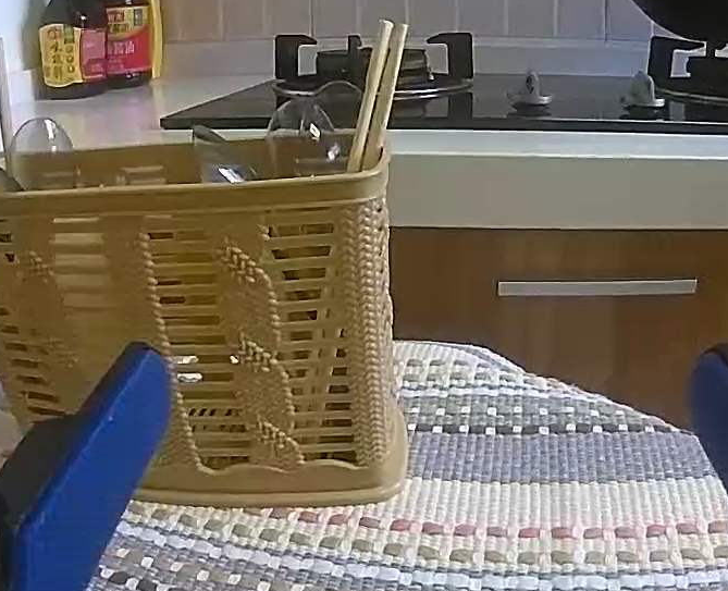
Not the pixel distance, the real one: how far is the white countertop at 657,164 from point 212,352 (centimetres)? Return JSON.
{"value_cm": 30.4}
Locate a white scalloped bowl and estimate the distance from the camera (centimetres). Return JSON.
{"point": null, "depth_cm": null}
